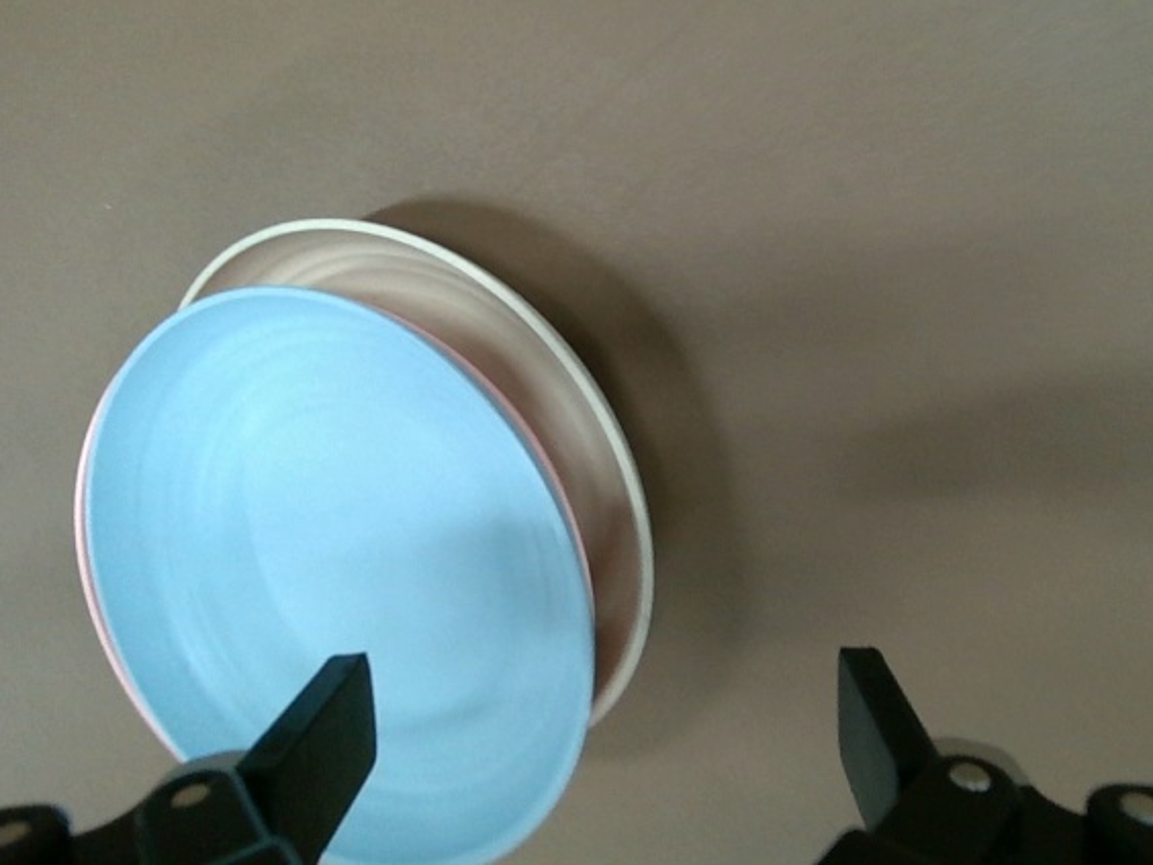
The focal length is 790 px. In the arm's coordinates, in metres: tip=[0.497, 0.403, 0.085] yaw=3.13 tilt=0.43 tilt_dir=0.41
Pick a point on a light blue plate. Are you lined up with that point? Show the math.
Light blue plate: at (311, 491)
Going straight down, the gripper lands at: (734, 493)
Offset right in the picture ~ -0.140 m
Offset up in the picture ~ -0.009 m
Picture right, in the arm's axes = (cos(yaw), sin(yaw)) = (cos(3.13), sin(3.13)) = (-1.000, 0.012)
Picture up, in the arm's axes = (-sin(yaw), cos(yaw)) = (-0.012, -1.000)
Move = offset right * picture right + offset up * picture up = -0.140 * (-1.000, 0.012) + (-0.009) * (-0.012, -1.000) = (0.140, 0.007) m
Target = tip + move = (0.497, 0.403) + (0.140, 0.007) = (0.637, 0.410) m
Length of the move = sqrt(0.140**2 + 0.007**2) = 0.140 m
Lined up (within 0.02 m)? 0.140 >= 0.02, so no
